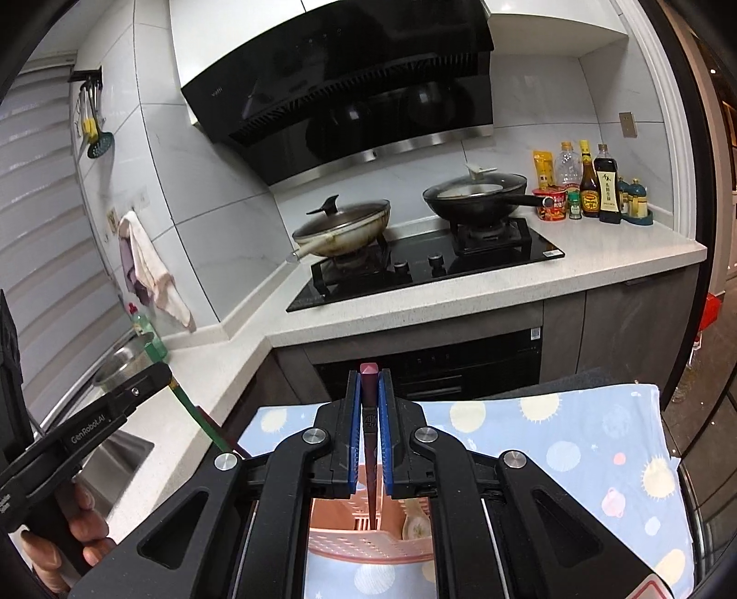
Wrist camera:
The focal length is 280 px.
estimated depth of the maroon chopstick near column 370, row 415: 116 mm.
Distance (the maroon chopstick near column 370, row 415, the spot at column 268, row 391): 627 mm.
estimated depth of the spot at column 394, row 413: 89 mm.
the spot at column 398, row 307 distance from the spot at column 399, row 332: 63 mm.
the spot at column 129, row 364–the spot at column 334, row 533 distance: 731 mm.
